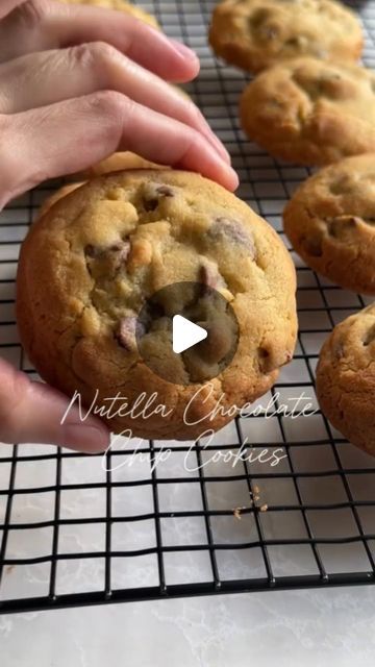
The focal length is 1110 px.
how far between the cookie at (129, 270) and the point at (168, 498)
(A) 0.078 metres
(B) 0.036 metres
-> A
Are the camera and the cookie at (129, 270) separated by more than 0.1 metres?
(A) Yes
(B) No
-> A
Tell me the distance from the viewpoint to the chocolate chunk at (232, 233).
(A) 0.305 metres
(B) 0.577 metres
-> A
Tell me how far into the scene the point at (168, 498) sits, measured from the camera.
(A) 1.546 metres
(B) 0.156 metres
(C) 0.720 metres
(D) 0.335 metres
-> D
